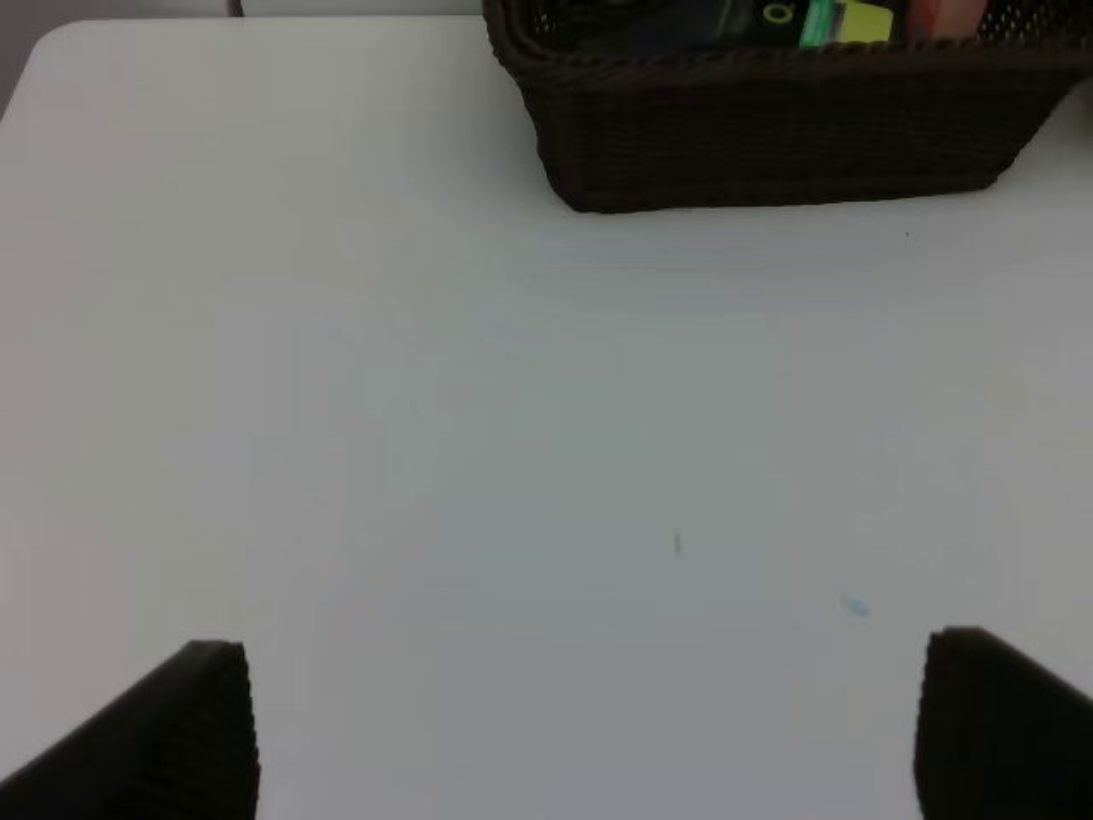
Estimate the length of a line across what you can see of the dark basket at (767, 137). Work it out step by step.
Actual size ≈ 24.5 cm
Opposite edges: (526, 105), (1054, 105)
Size in pixels = 1054 − 526 = 528 px
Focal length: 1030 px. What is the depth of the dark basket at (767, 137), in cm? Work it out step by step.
Depth = focal length × actual size ÷ size in pixels = 1030 × 24.5 ÷ 528 = 47.8 cm
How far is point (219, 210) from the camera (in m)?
0.53
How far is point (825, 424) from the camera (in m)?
0.46
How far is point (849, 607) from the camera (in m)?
0.41
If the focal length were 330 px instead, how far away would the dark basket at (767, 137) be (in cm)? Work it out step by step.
Depth = focal length × actual size ÷ size in pixels = 330 × 24.5 ÷ 528 = 15.3 cm
